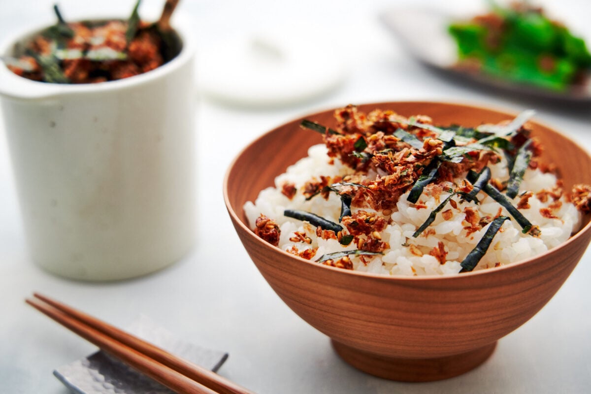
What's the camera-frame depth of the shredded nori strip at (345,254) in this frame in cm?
32.4 cm
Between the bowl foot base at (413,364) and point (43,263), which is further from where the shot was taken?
point (43,263)
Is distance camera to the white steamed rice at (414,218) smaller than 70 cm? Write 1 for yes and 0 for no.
1
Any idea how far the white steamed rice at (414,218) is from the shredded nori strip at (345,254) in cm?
2.5 cm
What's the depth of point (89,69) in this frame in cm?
40.4 cm
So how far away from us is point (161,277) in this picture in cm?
41.5 cm
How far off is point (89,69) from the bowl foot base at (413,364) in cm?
17.2 cm
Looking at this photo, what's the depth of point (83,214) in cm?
39.5 cm
